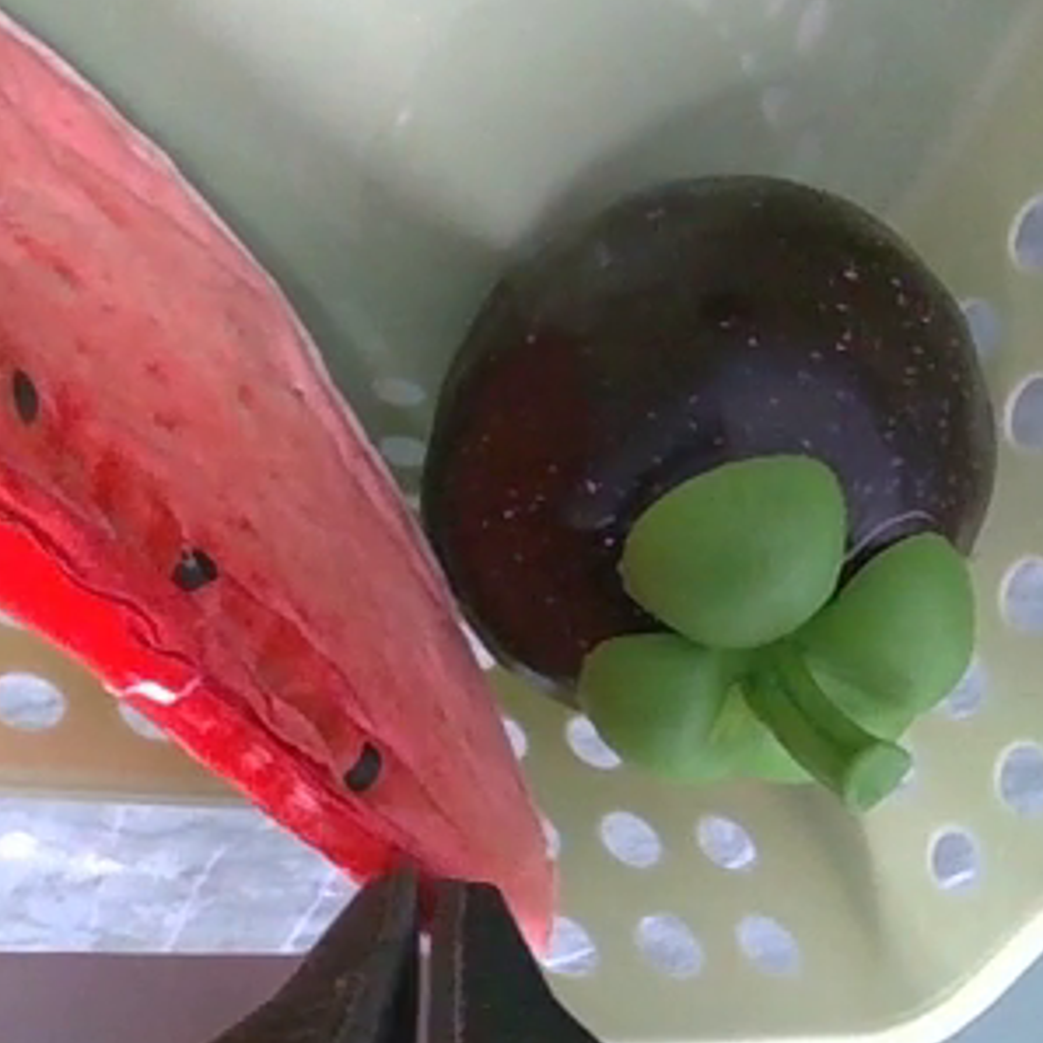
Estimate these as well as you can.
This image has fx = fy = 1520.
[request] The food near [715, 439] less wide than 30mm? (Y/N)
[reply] N.
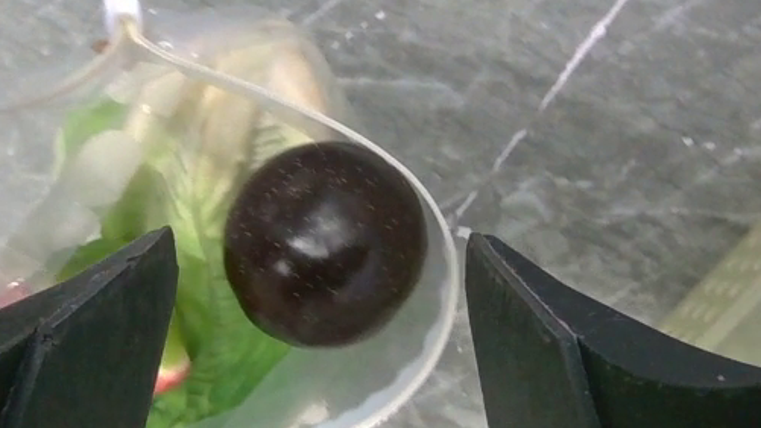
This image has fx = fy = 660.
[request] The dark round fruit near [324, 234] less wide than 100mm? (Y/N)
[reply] Y.
